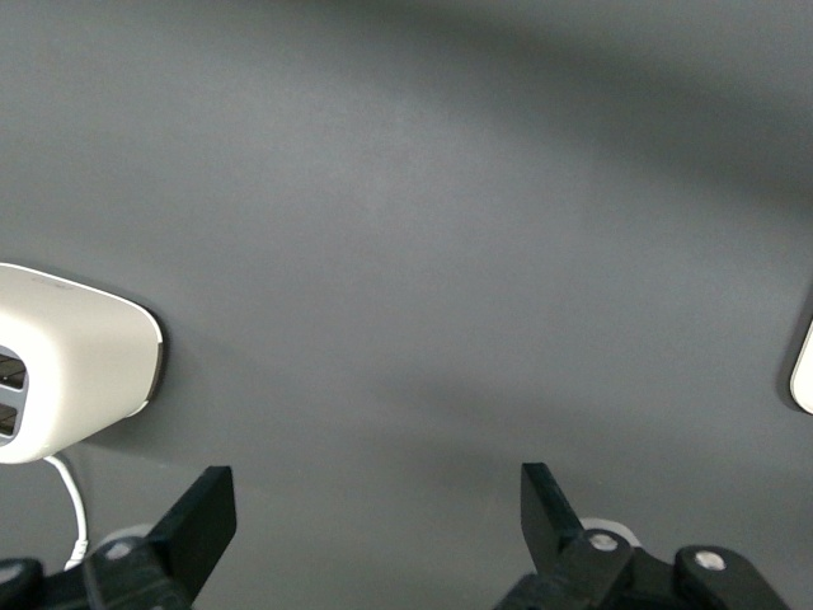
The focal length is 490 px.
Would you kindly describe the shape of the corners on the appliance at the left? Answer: Smoothly rounded
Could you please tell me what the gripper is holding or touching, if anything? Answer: The gripper isn't holding or touching anything.
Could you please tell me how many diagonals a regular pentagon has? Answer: A regular pentagon has five diagonals.
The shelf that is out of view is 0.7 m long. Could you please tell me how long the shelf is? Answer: 0.7 m
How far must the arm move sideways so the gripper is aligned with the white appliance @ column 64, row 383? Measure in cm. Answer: left by 27.9cm
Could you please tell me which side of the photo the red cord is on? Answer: The cord is white, on the left.
